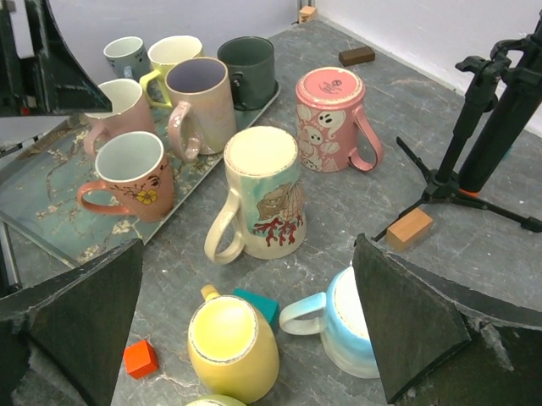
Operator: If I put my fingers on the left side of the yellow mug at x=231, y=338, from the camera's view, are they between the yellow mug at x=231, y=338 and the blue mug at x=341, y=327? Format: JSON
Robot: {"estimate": "no"}
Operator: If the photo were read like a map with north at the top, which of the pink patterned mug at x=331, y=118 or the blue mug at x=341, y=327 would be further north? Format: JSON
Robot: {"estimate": "the pink patterned mug"}
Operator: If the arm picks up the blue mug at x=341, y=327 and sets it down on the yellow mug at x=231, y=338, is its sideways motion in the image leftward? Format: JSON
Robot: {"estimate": "yes"}
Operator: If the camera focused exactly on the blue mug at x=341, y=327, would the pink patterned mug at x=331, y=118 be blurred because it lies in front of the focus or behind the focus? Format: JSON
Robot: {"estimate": "behind the focus"}
